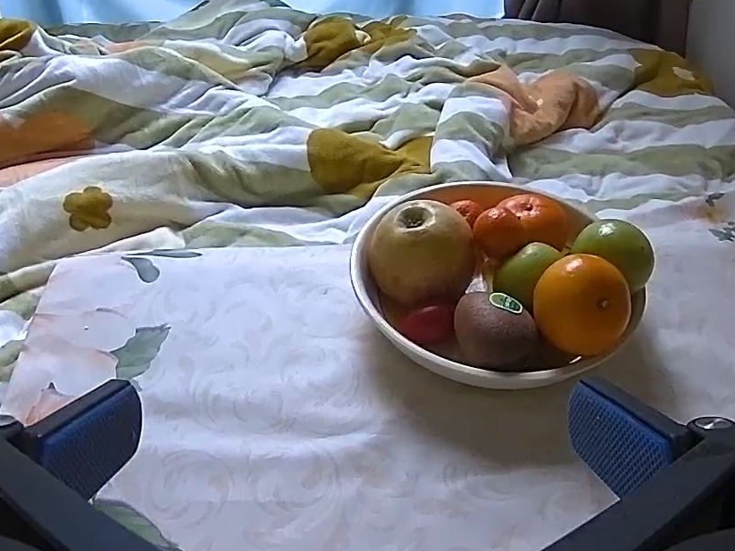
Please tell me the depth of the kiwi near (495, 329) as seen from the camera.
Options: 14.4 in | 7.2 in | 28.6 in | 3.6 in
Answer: 14.4 in
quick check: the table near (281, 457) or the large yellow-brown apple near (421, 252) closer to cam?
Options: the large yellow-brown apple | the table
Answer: the table
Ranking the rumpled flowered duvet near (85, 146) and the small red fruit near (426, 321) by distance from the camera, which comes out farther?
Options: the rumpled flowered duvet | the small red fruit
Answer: the rumpled flowered duvet
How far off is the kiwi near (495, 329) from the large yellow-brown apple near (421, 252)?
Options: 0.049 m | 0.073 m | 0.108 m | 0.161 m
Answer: 0.073 m
